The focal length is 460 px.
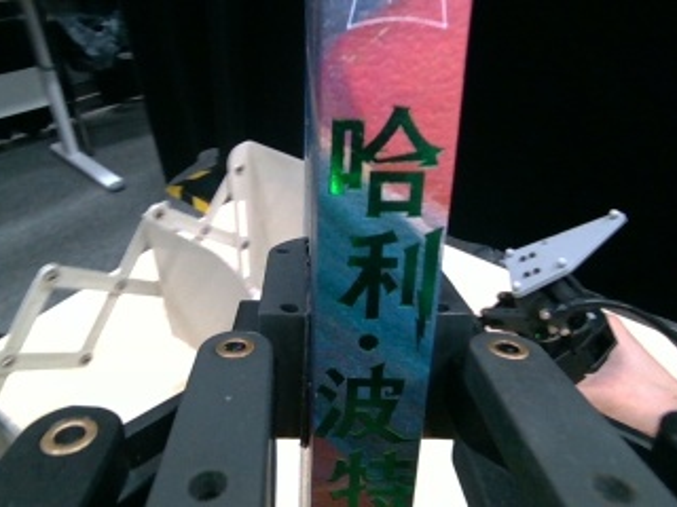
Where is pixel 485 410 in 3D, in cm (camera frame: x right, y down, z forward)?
(2.1, 2.3, 6.9)

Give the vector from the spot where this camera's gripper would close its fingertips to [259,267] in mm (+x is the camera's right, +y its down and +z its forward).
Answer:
(-83, 7, 347)

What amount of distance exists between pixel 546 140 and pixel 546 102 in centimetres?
6.4

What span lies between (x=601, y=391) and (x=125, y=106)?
2.65m

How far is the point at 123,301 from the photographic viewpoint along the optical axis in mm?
457

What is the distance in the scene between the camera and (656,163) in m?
0.73

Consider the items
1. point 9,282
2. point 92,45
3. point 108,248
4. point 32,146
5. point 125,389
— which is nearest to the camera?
point 125,389

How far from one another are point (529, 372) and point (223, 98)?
5.322 feet

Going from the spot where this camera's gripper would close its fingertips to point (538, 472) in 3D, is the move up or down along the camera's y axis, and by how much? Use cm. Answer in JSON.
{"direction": "down", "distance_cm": 1.8}

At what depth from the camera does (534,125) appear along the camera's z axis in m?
0.81

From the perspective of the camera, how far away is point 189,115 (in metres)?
1.54

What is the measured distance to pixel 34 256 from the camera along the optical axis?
1421 mm

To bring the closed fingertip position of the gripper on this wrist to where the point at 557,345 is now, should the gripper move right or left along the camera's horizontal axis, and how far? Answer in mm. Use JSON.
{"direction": "right", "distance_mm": 155}

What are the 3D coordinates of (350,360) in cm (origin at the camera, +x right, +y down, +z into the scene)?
(0.2, 1.6, 7.0)

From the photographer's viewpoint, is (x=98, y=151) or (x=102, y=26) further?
(x=98, y=151)

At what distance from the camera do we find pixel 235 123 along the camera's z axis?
159.5 centimetres

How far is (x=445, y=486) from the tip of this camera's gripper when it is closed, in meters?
0.29

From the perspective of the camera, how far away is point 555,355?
1.111ft

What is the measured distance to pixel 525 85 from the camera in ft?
2.61

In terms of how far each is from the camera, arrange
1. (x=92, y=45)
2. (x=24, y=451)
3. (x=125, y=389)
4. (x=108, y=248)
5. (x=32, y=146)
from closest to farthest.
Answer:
(x=24, y=451) → (x=125, y=389) → (x=108, y=248) → (x=92, y=45) → (x=32, y=146)

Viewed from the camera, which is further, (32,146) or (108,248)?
(32,146)

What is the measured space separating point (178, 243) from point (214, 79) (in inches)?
53.98

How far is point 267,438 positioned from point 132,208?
1.80m

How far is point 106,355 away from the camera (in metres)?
0.40

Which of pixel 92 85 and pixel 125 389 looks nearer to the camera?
pixel 125 389

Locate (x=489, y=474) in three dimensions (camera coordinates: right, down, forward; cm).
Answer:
(2.3, 3.4, 7.2)

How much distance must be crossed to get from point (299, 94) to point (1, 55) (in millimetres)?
1170
